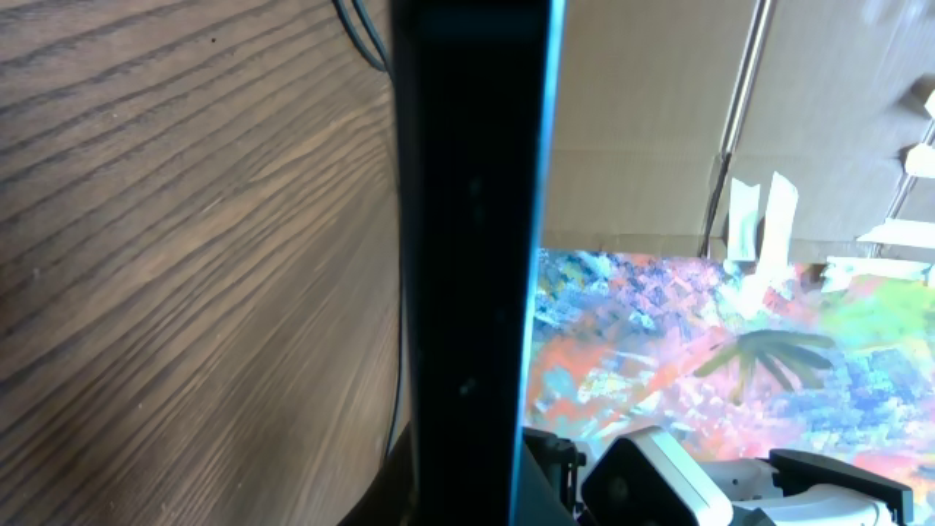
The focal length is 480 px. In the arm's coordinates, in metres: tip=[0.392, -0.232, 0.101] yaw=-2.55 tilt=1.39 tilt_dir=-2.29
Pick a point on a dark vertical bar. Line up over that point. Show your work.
Dark vertical bar: at (468, 219)
Going straight down, the gripper lands at: (6, 380)
Error right in the image ≈ -0.039 m, after correcting for the viewing angle (in raw pixels, the point is right of the landing spot)
Error up in the image ≈ 0.047 m
Image right, in the arm's axes = (cos(yaw), sin(yaw)) = (cos(-2.55), sin(-2.55)) = (-0.830, -0.558)
Image up, in the arm's axes = (-sin(yaw), cos(yaw)) = (0.558, -0.830)
Move = error right × image right + error up × image up = -0.039 × (-0.830, -0.558) + 0.047 × (0.558, -0.830) = (0.059, -0.017) m
New position = tip + move = (0.392, -0.232) + (0.059, -0.017) = (0.451, -0.249) m
Distance to move = √(0.059² + (-0.017)²) = 0.061 m
Lined up to begin with (within 0.02 m)? 0.061 ≥ 0.02, so no
